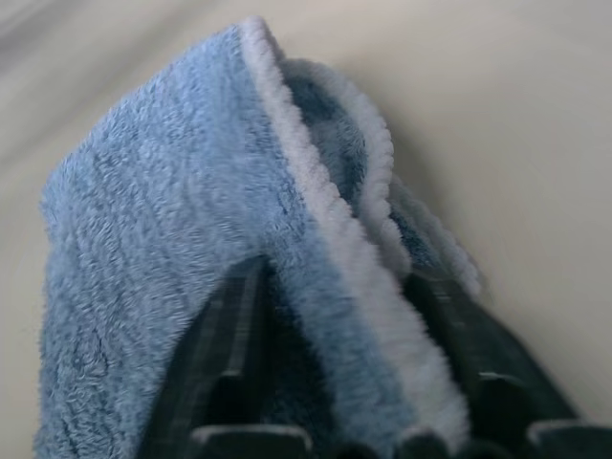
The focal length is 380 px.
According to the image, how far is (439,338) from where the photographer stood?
6.6cm

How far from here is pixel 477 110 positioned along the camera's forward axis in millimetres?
131

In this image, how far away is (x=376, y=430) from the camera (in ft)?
0.207

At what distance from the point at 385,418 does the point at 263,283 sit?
0.115 ft

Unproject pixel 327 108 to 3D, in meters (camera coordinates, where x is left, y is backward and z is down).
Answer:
(-0.008, -0.109, -0.035)

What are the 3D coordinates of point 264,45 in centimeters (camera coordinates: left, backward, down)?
(1.0, -10.0, -4.9)

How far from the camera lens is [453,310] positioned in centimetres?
6.7

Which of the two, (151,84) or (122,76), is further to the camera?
(122,76)

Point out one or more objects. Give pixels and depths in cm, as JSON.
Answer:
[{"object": "doubled towel", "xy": [163, 220], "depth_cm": 10.8}]

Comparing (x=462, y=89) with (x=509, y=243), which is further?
(x=462, y=89)

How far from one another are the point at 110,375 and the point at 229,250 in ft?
0.139

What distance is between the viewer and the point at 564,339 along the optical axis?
91 mm

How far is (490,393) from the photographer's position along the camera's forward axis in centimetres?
6.0

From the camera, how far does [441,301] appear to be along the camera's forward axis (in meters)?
0.069

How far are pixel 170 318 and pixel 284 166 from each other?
0.154ft

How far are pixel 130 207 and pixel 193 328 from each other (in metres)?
0.059

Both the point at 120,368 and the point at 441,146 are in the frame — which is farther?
the point at 441,146

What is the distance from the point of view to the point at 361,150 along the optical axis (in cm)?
10.0
